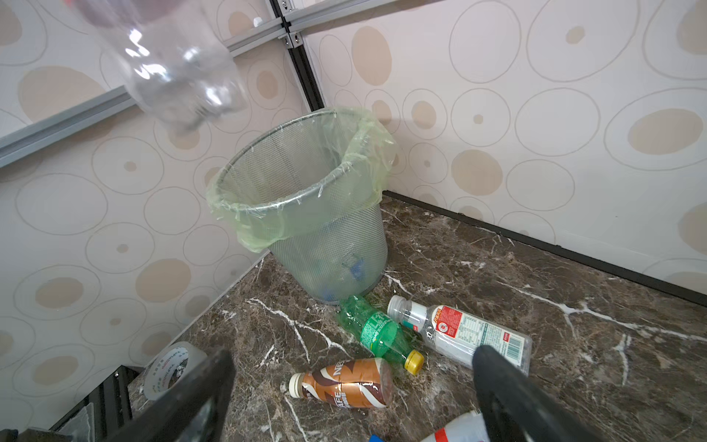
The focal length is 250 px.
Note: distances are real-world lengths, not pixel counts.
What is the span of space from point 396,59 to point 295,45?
0.28 m

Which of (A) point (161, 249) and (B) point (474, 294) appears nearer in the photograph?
(B) point (474, 294)

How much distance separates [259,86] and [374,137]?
1.353 feet

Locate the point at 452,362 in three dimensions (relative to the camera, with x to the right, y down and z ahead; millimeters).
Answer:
(158, 209, 388)

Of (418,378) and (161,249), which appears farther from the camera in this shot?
(161,249)

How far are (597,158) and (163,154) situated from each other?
77.0 centimetres

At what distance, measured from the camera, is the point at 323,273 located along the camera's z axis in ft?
1.45

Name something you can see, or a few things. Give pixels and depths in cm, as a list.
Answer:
- brown bottle [344,386]: 35.3 cm
- green bottle [377,332]: 39.0 cm
- red-white label bottle [466,337]: 35.1 cm

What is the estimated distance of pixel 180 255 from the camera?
0.59m

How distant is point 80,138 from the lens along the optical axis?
0.42 metres

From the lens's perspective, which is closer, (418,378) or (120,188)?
(418,378)

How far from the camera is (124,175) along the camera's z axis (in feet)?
1.56

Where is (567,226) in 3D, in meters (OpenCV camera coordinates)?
(0.401, 0.012, 0.459)

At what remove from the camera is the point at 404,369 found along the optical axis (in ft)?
1.31

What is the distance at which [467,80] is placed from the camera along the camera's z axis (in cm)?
42.2

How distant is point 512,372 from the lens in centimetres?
7.7

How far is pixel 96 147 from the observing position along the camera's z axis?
1.436 feet

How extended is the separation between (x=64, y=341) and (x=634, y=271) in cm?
105.1
